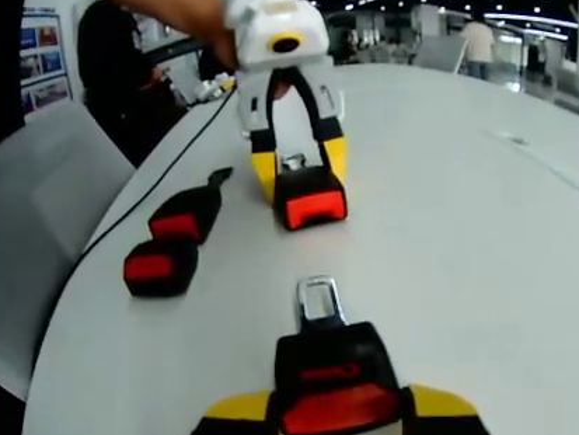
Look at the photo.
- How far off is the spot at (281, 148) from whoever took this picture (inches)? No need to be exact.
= 16
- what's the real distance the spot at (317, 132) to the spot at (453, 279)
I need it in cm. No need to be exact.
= 17
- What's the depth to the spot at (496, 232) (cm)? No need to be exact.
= 19
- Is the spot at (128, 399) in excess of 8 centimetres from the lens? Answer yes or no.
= yes
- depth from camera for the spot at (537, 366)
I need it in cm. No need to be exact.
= 10
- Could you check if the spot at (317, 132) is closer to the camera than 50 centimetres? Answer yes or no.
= yes
